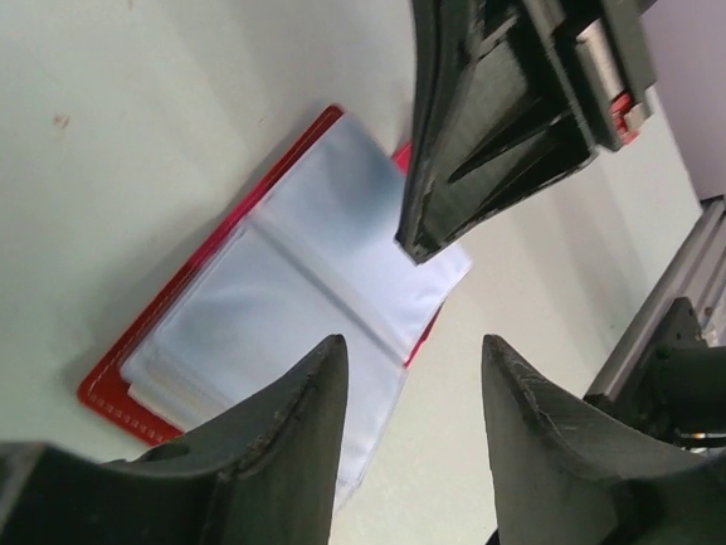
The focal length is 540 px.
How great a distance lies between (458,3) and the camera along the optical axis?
163 millimetres

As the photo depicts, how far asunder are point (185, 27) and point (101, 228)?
9.1 centimetres

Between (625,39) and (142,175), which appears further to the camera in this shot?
(142,175)

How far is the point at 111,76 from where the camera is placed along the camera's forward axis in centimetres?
20.2

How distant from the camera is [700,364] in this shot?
0.358 metres

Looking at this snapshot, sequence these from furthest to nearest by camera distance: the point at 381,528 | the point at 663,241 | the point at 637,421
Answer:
the point at 663,241 → the point at 637,421 → the point at 381,528

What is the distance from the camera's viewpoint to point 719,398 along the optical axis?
0.340 m

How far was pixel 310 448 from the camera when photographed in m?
0.096

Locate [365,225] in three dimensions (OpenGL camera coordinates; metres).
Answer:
(0.002, 0.021, -0.250)

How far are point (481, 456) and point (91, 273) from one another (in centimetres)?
19.8

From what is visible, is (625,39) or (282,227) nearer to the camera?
(625,39)

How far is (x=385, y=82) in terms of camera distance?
0.939 feet

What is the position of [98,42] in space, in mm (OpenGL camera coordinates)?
(-93, 81, -203)

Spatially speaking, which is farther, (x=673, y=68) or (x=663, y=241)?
(x=673, y=68)

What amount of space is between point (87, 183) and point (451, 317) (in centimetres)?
17.3

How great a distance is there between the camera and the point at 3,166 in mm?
177

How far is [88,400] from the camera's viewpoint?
0.577 ft

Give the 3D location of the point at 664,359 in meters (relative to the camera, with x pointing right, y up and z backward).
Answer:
(0.226, -0.065, -0.380)

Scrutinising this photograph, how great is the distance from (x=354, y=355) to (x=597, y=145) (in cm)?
12.2

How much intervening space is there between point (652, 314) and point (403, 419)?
275 mm

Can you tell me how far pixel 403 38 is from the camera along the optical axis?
302mm

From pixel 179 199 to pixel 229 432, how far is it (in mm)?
141

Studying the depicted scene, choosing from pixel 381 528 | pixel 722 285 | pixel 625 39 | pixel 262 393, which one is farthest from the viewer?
pixel 722 285
